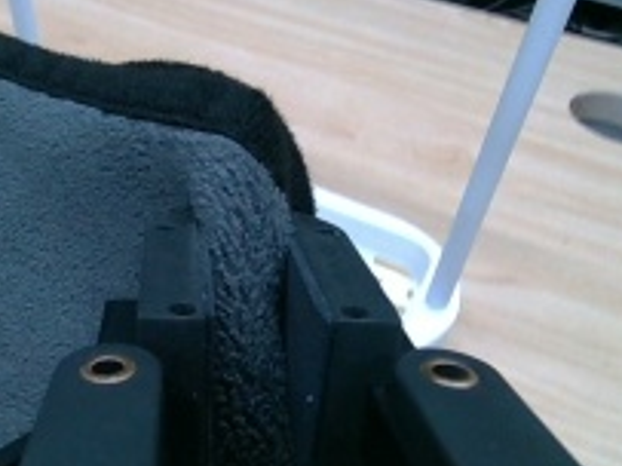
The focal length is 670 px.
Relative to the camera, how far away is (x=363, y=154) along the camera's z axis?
1.056ft

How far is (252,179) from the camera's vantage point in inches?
3.86

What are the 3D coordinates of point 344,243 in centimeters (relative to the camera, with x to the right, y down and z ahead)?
(0.4, 0.2, 9.8)

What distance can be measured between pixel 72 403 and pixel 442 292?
0.17 m

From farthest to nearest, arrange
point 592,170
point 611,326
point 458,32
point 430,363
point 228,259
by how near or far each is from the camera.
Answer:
point 458,32 → point 592,170 → point 611,326 → point 228,259 → point 430,363

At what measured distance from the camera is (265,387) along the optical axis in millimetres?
90

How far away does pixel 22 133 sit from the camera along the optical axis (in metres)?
0.11

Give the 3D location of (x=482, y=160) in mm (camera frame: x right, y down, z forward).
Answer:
(43, -19, 185)

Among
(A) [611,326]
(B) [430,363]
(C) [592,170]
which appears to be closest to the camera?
(B) [430,363]

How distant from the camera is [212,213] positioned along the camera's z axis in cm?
9.6

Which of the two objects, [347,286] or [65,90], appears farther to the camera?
[65,90]

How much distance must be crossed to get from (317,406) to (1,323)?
5.9 cm

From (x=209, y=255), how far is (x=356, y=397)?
2.8cm

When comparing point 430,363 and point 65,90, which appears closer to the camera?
point 430,363

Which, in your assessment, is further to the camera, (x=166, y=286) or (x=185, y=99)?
(x=185, y=99)

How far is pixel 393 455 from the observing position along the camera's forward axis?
2.79 inches

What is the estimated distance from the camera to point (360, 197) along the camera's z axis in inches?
11.74

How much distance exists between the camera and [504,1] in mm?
1912

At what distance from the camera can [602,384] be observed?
242 millimetres

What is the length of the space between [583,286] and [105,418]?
0.25 meters

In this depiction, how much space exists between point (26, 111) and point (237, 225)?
0.05m

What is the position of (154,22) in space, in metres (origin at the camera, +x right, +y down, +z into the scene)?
(-0.095, -0.127, 0.395)

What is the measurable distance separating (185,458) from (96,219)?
4.4 cm
